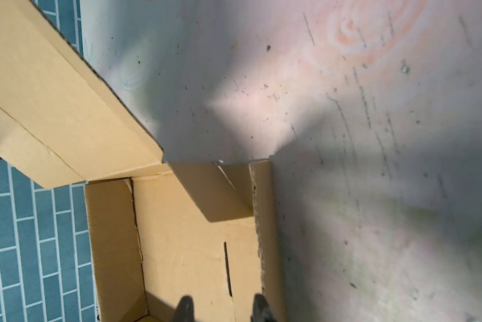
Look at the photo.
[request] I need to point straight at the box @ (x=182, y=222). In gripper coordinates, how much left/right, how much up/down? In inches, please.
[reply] 1.1 in to the left, then 2.5 in down
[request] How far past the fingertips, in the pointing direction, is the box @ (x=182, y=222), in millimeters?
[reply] roughly 121 mm
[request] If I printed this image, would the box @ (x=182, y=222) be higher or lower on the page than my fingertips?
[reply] higher
